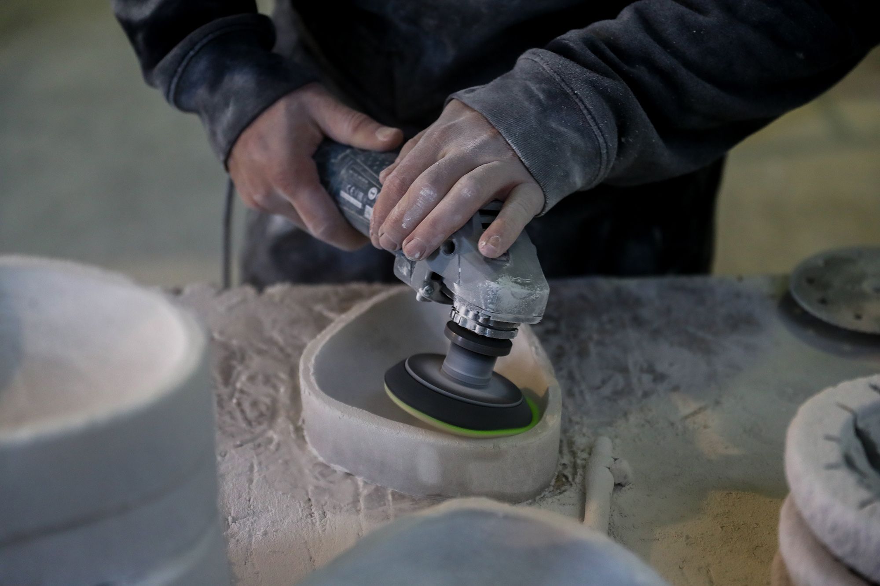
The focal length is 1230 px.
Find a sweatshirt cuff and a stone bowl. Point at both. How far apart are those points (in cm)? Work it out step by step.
Sweatshirt cuff: pixel (228, 76), depth: about 112.2 cm
Stone bowl: pixel (404, 437), depth: about 92.5 cm
Offset in the image plane: about 34.9 cm
Depth offset = 112.2 - 92.5 = 19.7 cm
Distance = sqrt(offset in the image plane^2 + depth offset^2) = sqrt(34.9^2 + 19.7^2) = 40.1 cm
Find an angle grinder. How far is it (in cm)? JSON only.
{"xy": [470, 302], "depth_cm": 91.4}
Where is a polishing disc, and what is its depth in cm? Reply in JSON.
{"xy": [456, 407], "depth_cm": 94.5}
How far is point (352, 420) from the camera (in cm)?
93.9
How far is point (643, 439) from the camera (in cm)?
101.9
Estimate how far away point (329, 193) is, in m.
1.084
